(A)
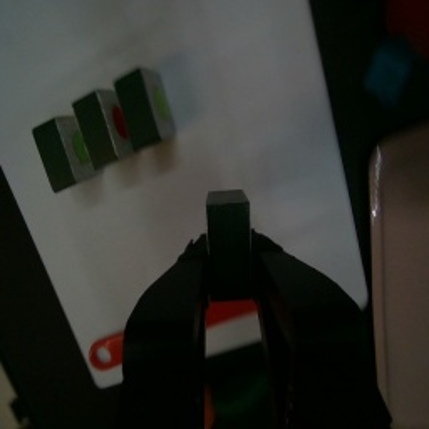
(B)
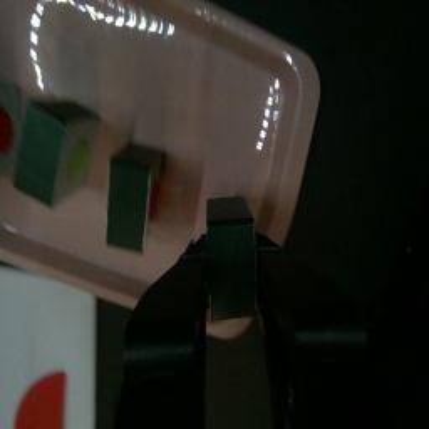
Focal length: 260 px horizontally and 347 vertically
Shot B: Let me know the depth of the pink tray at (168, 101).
6.5 inches.

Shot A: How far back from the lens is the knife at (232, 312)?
10.0 inches.

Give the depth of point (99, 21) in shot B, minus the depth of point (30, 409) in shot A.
-6.9 inches.

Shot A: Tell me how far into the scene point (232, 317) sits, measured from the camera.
10.0 inches.

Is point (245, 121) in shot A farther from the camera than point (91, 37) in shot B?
Yes.

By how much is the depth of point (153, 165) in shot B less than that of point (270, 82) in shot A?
2.2 inches.

